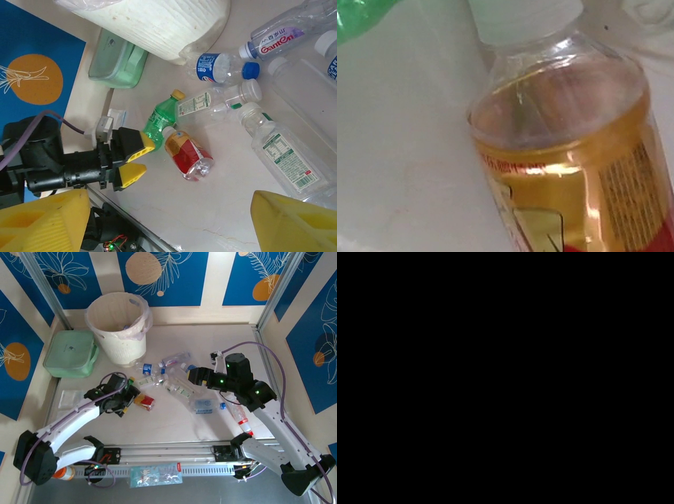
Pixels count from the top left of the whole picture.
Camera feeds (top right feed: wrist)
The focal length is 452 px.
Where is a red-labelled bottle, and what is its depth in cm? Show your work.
Position in the image: (585, 209)
Edges: (489, 184), (658, 128)
Size in the image = sqrt((658 - 489)**2 + (184 - 128)**2) = 178 px
Real size ~ 5.4 cm
Distance = focal length * real size / size in the image = 452 * 5.4 / 178 = 13.7 cm
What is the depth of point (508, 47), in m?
0.12
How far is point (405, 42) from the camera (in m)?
0.14
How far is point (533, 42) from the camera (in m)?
0.12
